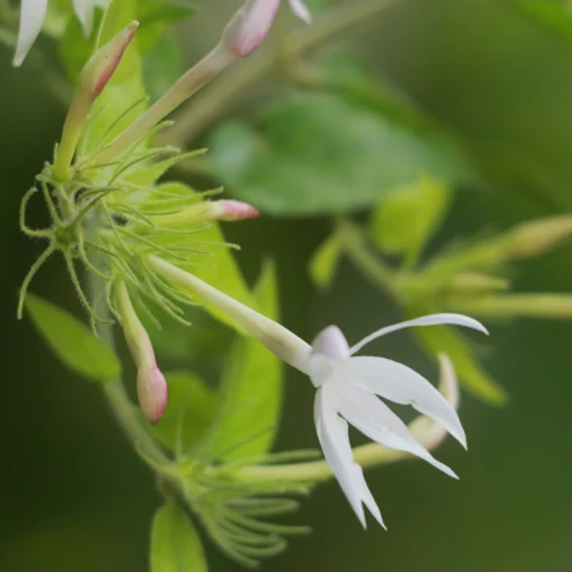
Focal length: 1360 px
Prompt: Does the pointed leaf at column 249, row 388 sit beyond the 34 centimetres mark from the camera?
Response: No.

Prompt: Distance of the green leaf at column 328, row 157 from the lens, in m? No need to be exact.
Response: In camera coordinates, the green leaf at column 328, row 157 has a depth of 0.19 metres.

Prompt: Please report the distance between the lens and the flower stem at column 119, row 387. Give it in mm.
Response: In camera coordinates, the flower stem at column 119, row 387 has a depth of 142 millimetres.

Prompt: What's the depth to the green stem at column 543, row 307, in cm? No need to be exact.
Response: The green stem at column 543, row 307 lies at roughly 17 centimetres from the camera.

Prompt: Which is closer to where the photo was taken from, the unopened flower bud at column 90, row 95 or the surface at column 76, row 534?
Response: Out of the unopened flower bud at column 90, row 95 and the surface at column 76, row 534, closest to the camera is the unopened flower bud at column 90, row 95.

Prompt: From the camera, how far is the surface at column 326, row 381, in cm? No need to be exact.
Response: Along the camera's viewing axis, the surface at column 326, row 381 is 12 centimetres out.

